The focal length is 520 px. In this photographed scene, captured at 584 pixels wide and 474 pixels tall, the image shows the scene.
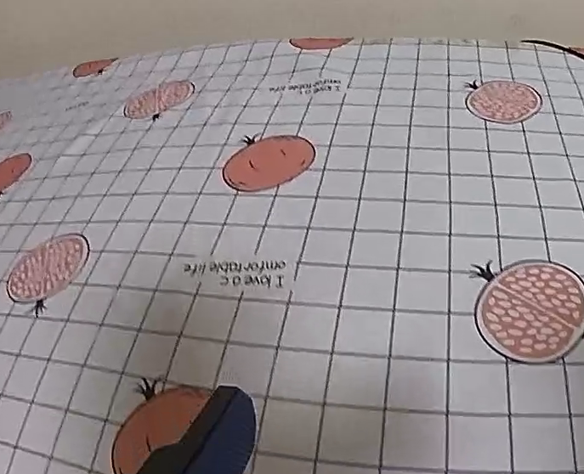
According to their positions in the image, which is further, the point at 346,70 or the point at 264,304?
the point at 346,70

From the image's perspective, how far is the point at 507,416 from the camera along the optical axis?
214mm

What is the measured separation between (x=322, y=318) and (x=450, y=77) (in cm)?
27.4

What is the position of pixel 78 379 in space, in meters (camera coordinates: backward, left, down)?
(-0.279, 0.128, 0.079)

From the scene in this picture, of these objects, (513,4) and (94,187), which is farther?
(513,4)

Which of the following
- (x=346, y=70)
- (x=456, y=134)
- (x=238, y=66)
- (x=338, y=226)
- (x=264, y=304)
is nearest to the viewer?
(x=264, y=304)

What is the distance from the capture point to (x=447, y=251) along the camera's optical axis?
29.4 centimetres

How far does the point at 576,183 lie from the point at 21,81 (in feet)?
2.259

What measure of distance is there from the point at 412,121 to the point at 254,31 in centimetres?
27.7

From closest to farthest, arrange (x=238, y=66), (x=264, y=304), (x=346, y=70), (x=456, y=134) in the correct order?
1. (x=264, y=304)
2. (x=456, y=134)
3. (x=346, y=70)
4. (x=238, y=66)

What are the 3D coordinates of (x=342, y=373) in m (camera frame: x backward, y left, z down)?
(-0.251, -0.023, 0.067)

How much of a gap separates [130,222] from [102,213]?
0.108 ft

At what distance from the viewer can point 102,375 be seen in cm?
27.8

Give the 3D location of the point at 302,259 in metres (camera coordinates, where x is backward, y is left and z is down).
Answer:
(-0.311, -0.006, 0.013)

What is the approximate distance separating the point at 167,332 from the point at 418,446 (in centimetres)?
15.3

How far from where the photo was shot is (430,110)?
0.403m

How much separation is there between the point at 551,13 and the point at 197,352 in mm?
480

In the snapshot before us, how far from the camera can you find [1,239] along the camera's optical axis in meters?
0.393

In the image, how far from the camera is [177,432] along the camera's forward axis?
244 mm

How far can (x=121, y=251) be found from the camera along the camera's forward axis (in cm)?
34.8

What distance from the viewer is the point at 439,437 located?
21.6cm

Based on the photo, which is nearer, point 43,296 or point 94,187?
point 43,296

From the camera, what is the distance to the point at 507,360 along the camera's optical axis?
0.236m
